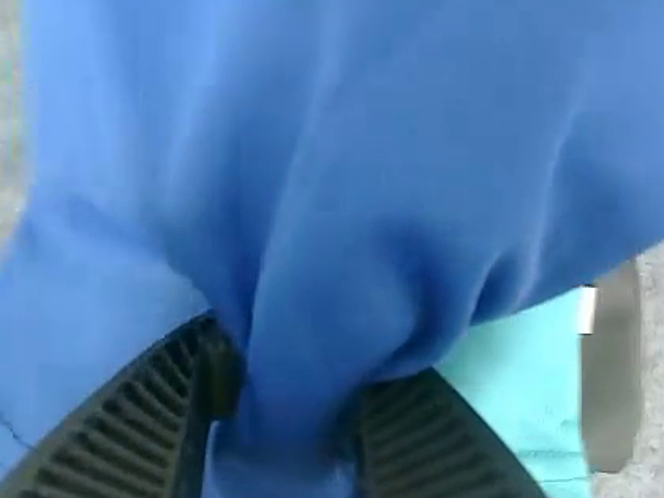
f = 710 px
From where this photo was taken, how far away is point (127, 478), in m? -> It's 0.090 m away.
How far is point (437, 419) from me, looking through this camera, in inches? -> Depth: 4.0 in.
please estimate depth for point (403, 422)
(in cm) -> Roughly 10.2 cm.
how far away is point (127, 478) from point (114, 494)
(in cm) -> Roughly 0.3 cm.
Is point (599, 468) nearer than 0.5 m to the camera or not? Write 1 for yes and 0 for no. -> 1
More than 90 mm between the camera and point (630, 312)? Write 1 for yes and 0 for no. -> 1
